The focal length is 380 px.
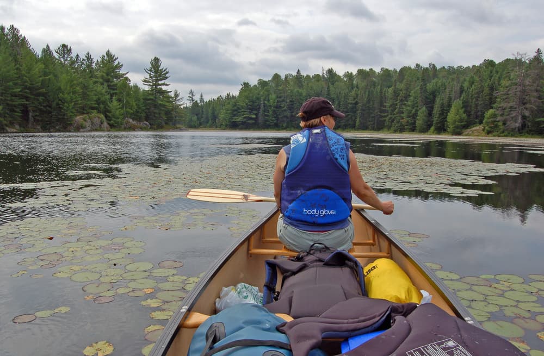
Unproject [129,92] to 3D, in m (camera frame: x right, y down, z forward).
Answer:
(-25.22, -15.14, 67.19)

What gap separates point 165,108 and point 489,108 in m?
56.2

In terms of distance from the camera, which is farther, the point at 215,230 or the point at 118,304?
the point at 215,230

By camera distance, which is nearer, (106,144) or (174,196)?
(174,196)

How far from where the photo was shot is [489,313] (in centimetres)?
285

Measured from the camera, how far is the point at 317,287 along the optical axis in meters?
1.93

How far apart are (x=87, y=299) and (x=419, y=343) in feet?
8.88

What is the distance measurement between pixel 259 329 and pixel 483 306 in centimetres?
231

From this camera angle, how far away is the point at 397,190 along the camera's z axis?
26.7 ft

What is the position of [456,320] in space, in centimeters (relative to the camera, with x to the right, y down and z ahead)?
(67, 52, 138)

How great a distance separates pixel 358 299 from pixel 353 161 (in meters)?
1.24

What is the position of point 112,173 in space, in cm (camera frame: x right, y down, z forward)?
(-416, -11, 991)

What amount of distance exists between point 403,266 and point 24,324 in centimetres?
278

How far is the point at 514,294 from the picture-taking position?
3.22 m

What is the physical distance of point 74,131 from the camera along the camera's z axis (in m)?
48.0

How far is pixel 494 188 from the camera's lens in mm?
8438

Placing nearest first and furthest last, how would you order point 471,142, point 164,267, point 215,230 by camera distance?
point 164,267, point 215,230, point 471,142

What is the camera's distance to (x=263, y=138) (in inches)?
1551

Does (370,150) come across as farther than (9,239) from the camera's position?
Yes

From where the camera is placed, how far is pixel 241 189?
301 inches

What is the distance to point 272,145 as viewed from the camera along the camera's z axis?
25719mm

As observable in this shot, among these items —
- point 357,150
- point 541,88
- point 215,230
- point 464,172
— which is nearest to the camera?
point 215,230

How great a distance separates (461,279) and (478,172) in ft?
27.7
